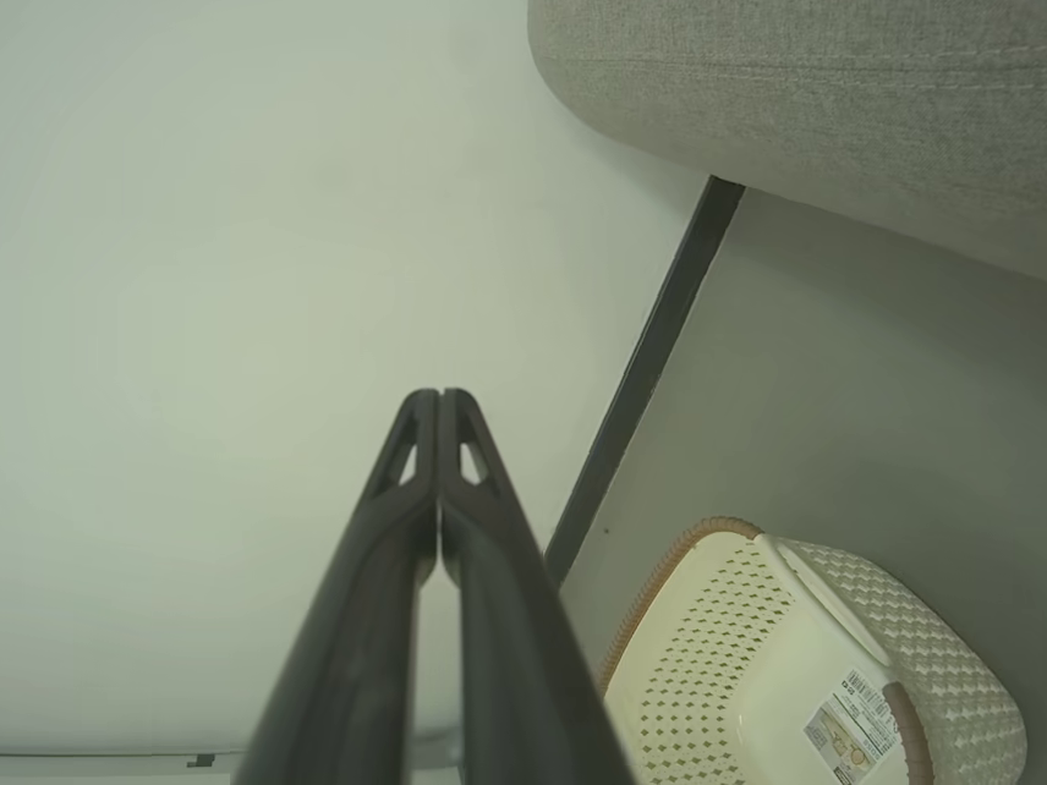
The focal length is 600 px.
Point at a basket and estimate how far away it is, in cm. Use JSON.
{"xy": [788, 676], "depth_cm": 51.9}
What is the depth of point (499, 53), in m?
0.531
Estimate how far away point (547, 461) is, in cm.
78.8
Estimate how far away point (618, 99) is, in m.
0.349
